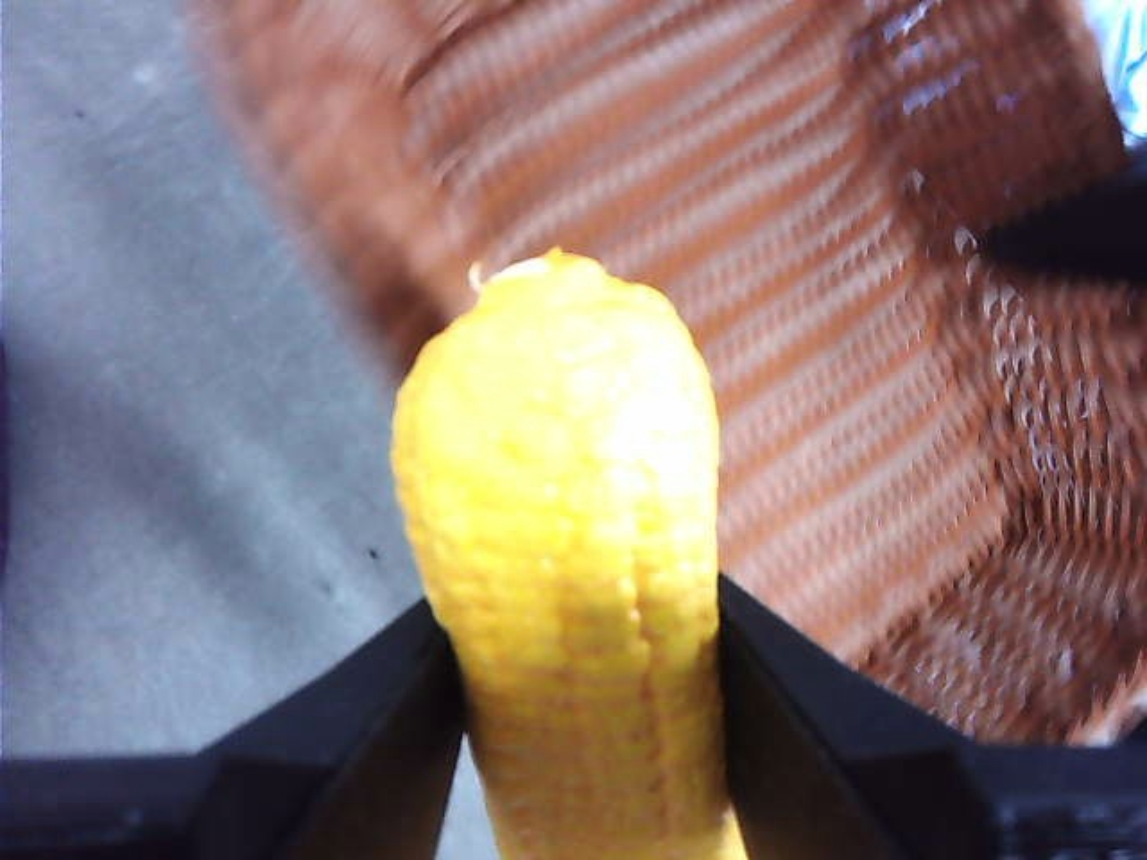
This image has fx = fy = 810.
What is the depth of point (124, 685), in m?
0.298
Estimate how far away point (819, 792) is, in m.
0.085
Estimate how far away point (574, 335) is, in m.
0.096
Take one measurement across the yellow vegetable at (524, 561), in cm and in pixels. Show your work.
Actual span ~ 3.8 cm
Edges: (421, 568), (716, 550)
Span in pixels = sqrt((716 - 421)**2 + (568 - 550)**2) = 296 px
